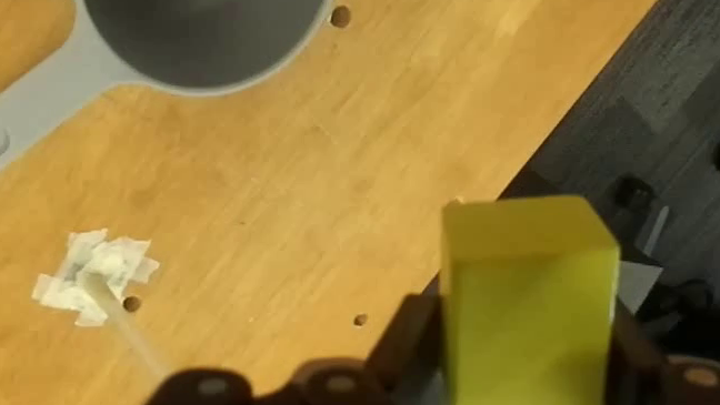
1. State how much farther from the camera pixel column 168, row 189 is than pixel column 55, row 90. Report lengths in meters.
0.10
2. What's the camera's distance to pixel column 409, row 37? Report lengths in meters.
0.37
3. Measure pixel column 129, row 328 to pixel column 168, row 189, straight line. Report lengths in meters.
0.07
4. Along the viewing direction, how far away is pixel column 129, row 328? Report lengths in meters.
0.38
